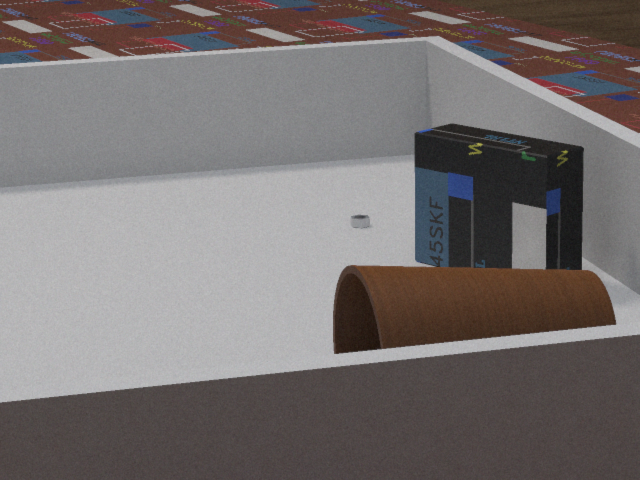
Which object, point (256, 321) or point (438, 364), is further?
point (256, 321)

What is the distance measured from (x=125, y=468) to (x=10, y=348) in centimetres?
27.9

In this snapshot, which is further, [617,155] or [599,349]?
[617,155]

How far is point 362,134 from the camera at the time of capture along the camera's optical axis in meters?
1.280

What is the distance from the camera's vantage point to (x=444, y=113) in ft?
4.112

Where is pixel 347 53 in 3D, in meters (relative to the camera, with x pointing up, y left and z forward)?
(0.115, -0.017, 1.265)

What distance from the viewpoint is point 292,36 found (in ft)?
5.739

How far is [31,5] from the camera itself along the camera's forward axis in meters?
1.946

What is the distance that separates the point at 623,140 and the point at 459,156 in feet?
0.268

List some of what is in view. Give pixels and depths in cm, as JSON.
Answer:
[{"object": "box", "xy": [497, 200], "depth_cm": 100.6}]

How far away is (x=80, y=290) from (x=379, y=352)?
14.09 inches

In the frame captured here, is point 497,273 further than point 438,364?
Yes

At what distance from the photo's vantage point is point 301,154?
4.176 feet

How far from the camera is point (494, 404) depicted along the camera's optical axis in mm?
691

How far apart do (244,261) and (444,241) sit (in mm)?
105

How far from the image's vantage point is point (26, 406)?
0.647m

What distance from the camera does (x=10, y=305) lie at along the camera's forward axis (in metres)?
0.993

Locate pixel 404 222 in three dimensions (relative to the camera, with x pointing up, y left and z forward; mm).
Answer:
(10, -47, 1131)
